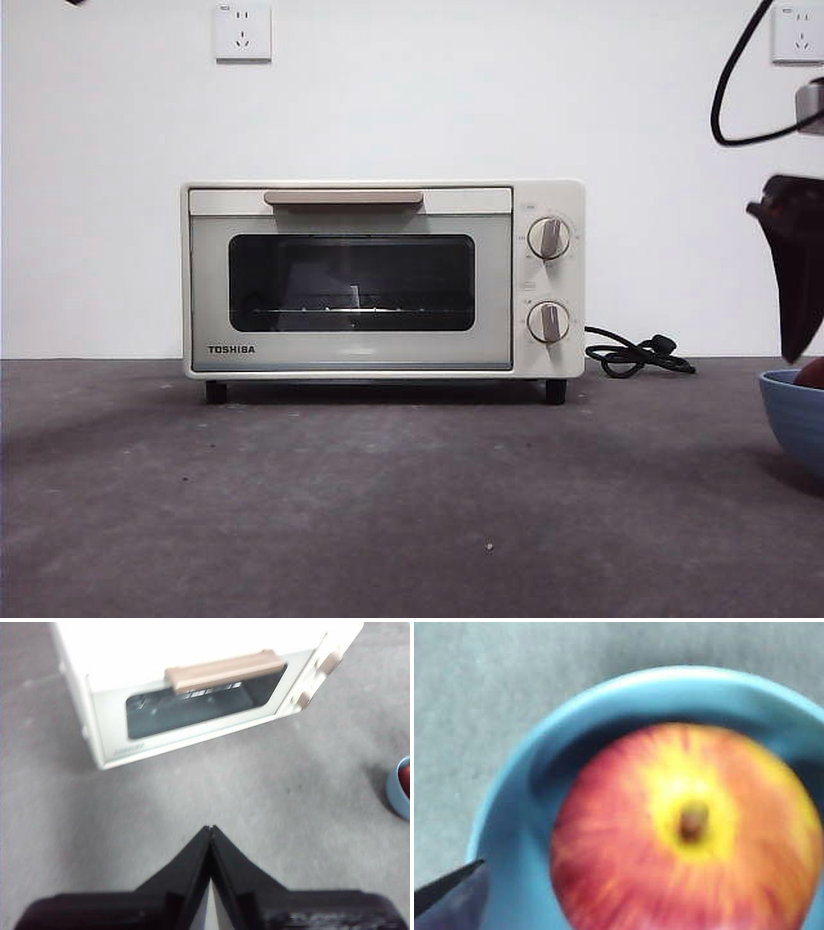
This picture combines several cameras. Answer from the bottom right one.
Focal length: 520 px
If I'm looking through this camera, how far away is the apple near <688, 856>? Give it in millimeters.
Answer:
~130 mm
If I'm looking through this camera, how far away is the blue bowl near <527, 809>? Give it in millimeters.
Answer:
~163 mm
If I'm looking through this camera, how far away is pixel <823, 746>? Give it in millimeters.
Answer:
~142 mm
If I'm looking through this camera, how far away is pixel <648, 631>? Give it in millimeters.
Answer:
~200 mm
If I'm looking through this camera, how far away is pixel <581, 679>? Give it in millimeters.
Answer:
~204 mm
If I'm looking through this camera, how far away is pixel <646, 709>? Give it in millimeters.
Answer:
~155 mm
